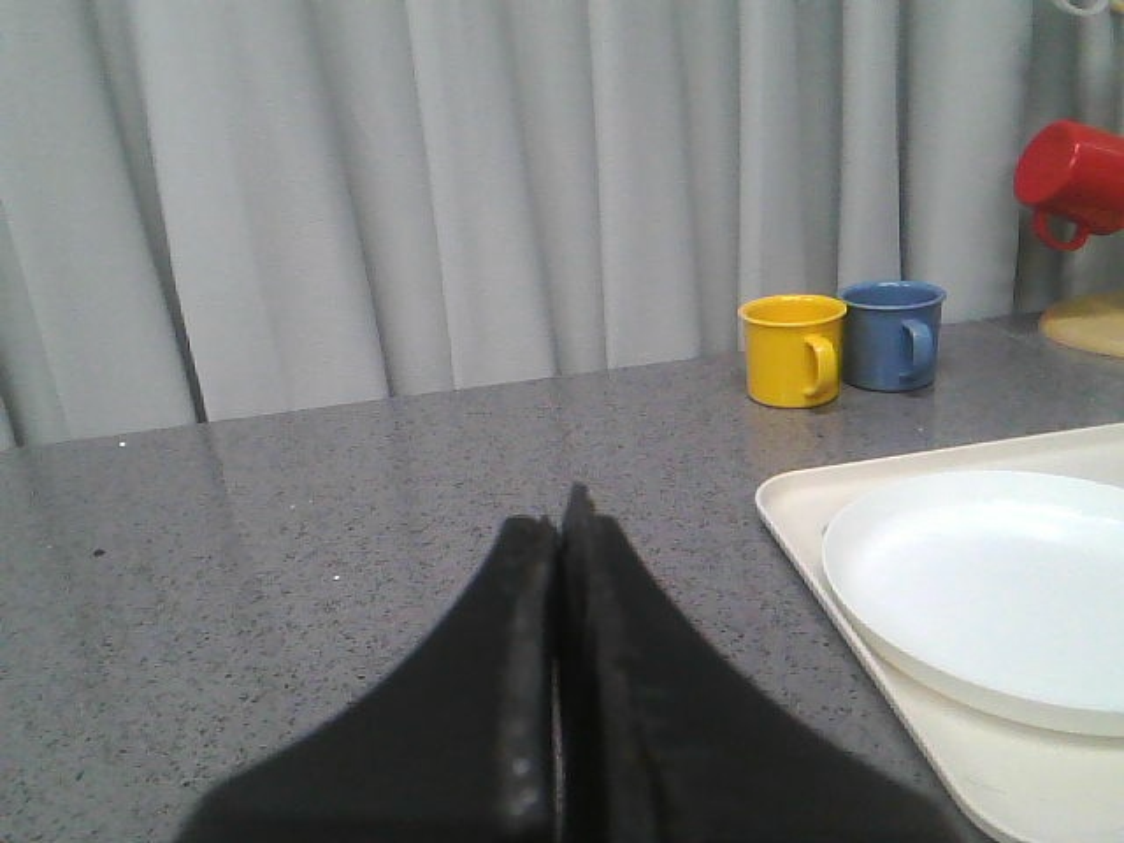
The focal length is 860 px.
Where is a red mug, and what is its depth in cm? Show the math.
Pixel: (1072, 167)
Endpoints: (1069, 122), (1069, 250)
Size in the image = 250 - 122 = 128 px
Real size ≈ 10.3 cm
Distance from the camera = focal length × real size / size in the image = 860 × 10.3 / 128 = 69.2 cm
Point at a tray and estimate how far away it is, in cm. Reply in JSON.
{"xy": [1031, 785], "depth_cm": 30.5}
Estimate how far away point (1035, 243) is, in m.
0.80
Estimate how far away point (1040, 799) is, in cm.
29.9
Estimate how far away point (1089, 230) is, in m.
0.67
